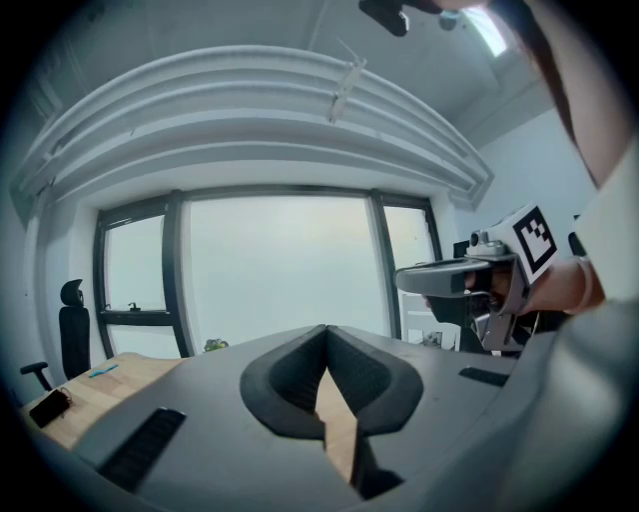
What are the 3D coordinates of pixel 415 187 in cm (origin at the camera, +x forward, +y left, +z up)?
(133.3, -95.7, 69.3)

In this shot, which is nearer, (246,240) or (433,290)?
(433,290)

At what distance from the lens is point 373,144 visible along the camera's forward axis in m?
1.03

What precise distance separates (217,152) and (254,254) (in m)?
0.71

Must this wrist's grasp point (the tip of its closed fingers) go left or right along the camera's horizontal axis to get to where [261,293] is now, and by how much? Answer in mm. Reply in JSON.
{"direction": "left", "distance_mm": 446}

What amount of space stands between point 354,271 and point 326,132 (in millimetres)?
1095

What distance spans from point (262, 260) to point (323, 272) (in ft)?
1.55

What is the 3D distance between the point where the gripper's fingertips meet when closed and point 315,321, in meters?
1.08

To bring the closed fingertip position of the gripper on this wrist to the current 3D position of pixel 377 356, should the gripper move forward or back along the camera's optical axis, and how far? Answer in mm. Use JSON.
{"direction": "back", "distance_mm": 49}

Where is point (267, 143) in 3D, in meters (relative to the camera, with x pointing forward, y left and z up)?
(0.803, 0.360, 0.714)

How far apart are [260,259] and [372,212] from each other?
1.07m

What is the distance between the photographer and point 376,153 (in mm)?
1097

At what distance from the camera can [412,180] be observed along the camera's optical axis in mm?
1195

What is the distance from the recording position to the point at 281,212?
1.12 m

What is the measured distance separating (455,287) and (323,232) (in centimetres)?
111.8

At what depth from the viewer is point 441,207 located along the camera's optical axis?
148.8cm

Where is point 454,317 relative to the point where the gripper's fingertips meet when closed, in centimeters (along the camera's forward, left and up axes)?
(5.0, -17.4, -3.4)

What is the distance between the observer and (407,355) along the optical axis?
5.6cm

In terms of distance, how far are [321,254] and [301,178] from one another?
0.61m

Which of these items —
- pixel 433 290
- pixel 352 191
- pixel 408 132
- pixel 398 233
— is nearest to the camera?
pixel 433 290

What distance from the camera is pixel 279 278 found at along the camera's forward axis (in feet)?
3.44

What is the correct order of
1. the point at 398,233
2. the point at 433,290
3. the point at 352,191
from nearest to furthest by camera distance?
the point at 433,290, the point at 352,191, the point at 398,233

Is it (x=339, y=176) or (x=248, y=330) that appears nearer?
(x=248, y=330)

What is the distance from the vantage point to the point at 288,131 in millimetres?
826

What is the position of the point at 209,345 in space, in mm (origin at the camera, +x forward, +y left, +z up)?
(410, 405, -324)

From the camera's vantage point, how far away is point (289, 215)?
1137mm

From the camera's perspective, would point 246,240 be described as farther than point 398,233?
No
